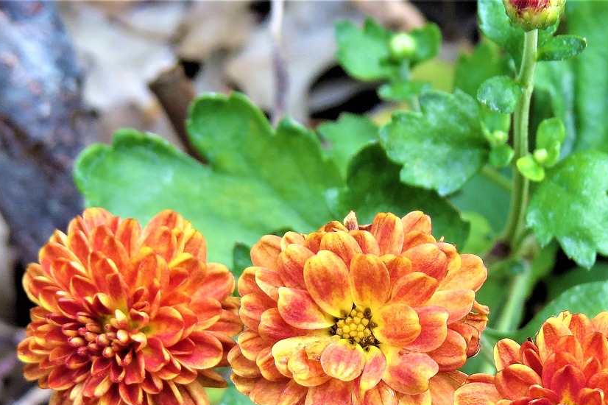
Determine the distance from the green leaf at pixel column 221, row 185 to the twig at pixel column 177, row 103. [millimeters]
52 mm
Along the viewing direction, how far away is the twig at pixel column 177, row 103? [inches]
10.9 in
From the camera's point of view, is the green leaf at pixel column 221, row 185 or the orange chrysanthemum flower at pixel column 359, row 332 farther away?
The green leaf
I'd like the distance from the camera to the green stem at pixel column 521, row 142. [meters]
0.206 m
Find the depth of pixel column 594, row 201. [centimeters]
19.9 cm
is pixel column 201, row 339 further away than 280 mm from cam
Nope
